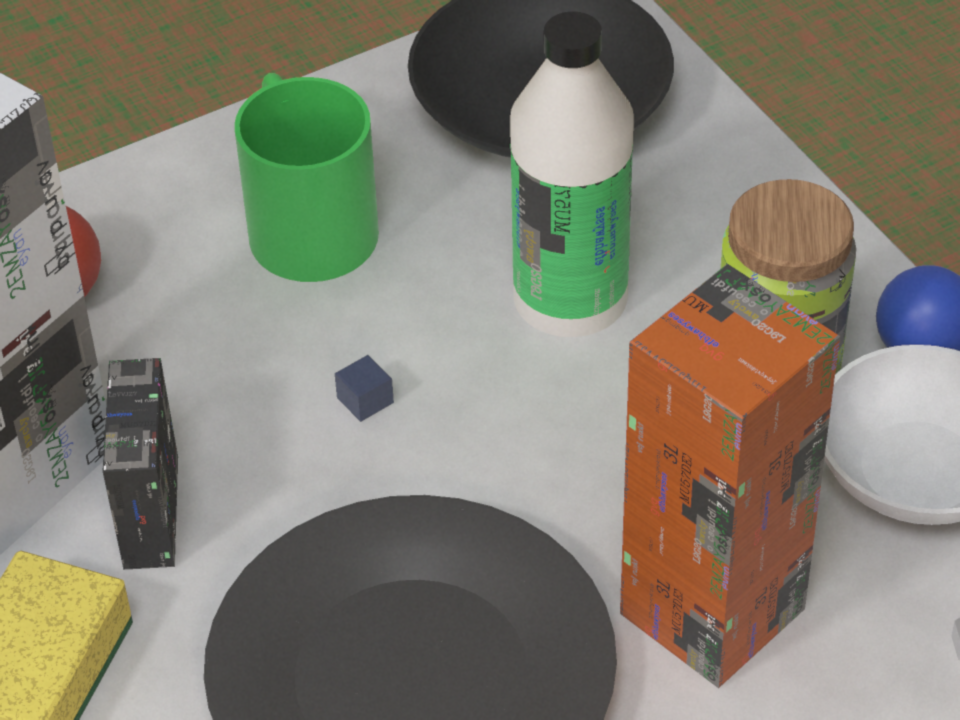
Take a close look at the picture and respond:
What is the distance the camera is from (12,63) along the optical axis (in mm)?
2913

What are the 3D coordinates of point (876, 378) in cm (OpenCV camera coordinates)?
(21.6, 1.0, 134.6)

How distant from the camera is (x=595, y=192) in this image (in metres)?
1.320

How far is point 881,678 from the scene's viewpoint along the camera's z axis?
1242 mm

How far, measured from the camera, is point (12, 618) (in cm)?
123.3

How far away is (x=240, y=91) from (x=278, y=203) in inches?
59.29

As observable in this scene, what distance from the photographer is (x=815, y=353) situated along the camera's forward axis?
1108mm

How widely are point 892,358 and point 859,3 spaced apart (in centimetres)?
168.0

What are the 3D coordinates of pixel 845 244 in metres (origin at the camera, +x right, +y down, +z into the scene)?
(0.188, -0.059, 1.267)

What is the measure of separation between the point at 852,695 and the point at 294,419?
1.129 ft

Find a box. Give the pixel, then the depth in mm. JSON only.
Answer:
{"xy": [723, 471], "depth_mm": 1120}

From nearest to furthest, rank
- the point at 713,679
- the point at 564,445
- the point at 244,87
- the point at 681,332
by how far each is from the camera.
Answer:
the point at 681,332 < the point at 713,679 < the point at 564,445 < the point at 244,87

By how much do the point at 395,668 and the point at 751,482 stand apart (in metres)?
0.227

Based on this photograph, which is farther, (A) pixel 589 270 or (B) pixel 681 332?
(A) pixel 589 270

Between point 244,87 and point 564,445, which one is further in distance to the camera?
point 244,87

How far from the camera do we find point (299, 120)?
144.0 centimetres

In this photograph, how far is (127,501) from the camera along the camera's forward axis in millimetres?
1255

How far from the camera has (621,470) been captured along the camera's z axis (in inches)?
52.59

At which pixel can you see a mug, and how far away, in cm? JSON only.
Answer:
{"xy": [307, 201], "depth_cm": 138.7}
